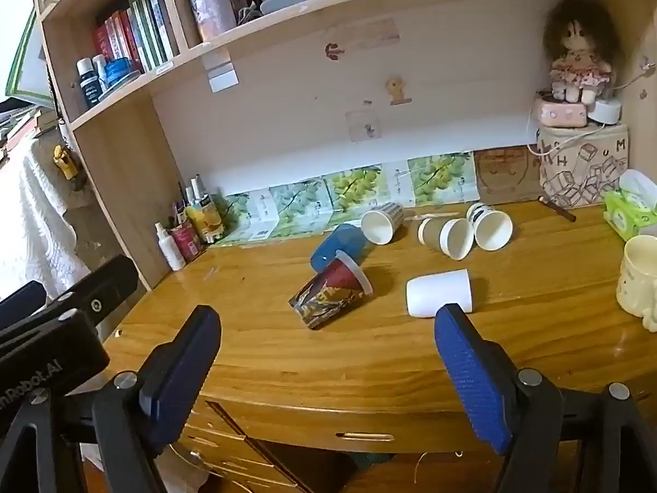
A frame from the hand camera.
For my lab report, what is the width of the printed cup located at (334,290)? Maybe 6.7 cm.
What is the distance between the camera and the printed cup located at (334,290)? Roughly 48.4 cm from the viewpoint.
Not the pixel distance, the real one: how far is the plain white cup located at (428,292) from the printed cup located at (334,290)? Just about 13.5 cm.
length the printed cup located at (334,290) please Around 11.2 cm, longest side.
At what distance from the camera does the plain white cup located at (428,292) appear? Depth: 44.2 cm.
